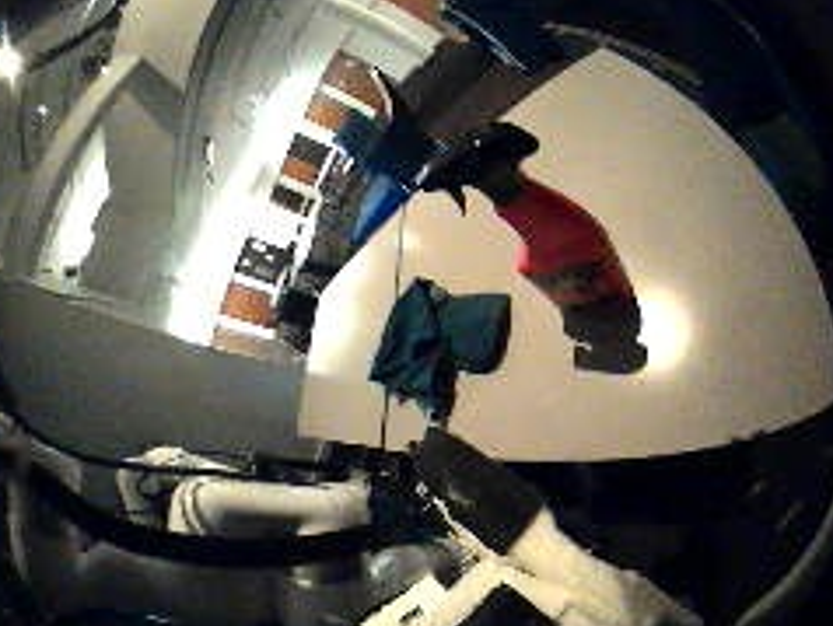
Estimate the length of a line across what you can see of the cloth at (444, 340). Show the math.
Physical size: about 22.2 cm
Edges: (421, 406), (460, 297)
Apparent size = sqrt((460 - 421)^2 + (406 - 297)^2) = 116 px
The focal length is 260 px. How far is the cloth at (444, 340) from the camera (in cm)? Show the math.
Distance from the camera = focal length * physical size / apparent size = 260 * 22.2 / 116 = 49.8 cm
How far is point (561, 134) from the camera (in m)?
0.373
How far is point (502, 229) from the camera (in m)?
0.479
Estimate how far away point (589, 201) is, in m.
0.319
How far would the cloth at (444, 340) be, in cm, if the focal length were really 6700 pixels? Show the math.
Distance from the camera = focal length * physical size / apparent size = 6700 * 22.2 / 116 = 1282.2 cm
